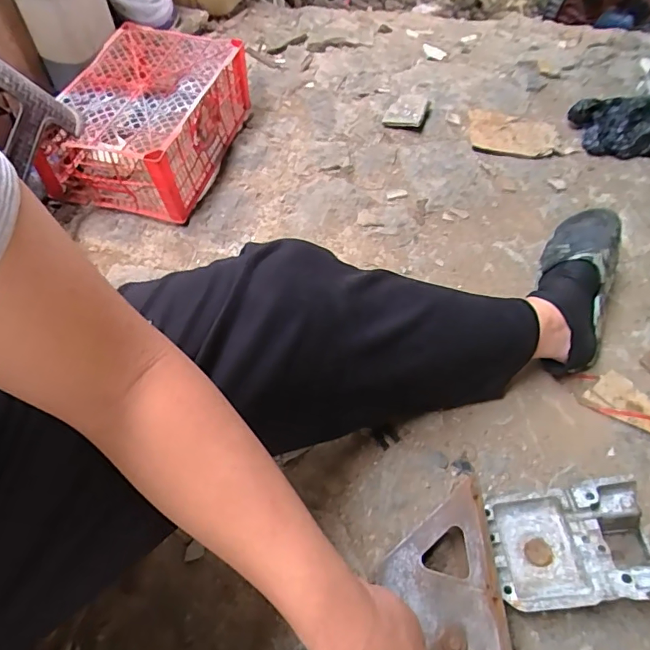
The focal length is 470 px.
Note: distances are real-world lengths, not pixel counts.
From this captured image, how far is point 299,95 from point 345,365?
796 mm

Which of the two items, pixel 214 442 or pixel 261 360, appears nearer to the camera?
pixel 214 442

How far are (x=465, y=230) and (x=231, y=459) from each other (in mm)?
695

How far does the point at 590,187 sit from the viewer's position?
901 millimetres

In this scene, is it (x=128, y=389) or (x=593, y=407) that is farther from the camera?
(x=593, y=407)

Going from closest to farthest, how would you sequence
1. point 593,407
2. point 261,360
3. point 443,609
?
1. point 261,360
2. point 443,609
3. point 593,407

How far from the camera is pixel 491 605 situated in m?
0.512

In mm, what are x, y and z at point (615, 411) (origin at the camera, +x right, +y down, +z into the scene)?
(427, 127, 690)

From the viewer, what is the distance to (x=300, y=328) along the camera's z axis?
48.0cm

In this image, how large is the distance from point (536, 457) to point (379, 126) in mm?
720

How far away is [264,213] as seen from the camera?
0.899 m

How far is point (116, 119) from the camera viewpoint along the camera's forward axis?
81.5cm

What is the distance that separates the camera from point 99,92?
0.849 metres

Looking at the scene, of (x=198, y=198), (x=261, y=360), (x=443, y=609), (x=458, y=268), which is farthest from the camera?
(x=198, y=198)

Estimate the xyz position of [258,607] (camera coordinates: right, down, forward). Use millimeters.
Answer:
(-82, 348, 579)

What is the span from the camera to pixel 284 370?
0.477 m

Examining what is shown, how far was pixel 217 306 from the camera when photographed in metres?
0.450

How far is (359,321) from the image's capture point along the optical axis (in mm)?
514

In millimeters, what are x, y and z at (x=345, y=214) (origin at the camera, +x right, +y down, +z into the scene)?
(39, -210, 891)

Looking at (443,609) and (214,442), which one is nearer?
(214,442)

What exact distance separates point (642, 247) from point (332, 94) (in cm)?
71.1

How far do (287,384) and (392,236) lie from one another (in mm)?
476

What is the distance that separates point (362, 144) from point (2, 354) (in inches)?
34.09
